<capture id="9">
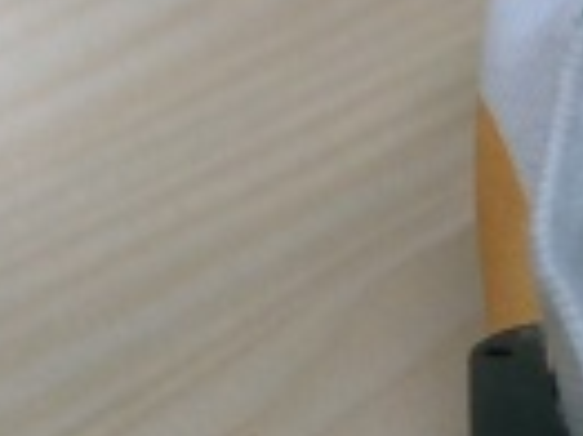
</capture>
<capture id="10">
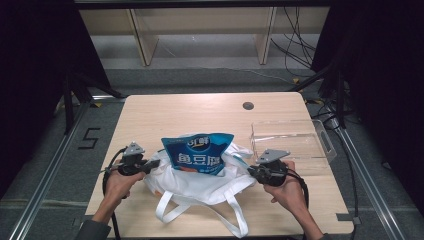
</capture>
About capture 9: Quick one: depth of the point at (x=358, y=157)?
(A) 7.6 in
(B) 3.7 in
A

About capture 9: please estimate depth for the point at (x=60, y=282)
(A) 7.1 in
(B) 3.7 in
A

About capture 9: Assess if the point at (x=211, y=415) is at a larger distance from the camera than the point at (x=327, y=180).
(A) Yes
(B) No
B

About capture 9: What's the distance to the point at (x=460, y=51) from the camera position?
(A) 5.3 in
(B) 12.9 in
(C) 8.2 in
C

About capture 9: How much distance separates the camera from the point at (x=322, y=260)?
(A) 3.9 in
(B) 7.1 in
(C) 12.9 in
B

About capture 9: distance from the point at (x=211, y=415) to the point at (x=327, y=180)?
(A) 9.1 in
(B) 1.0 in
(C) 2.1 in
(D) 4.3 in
C

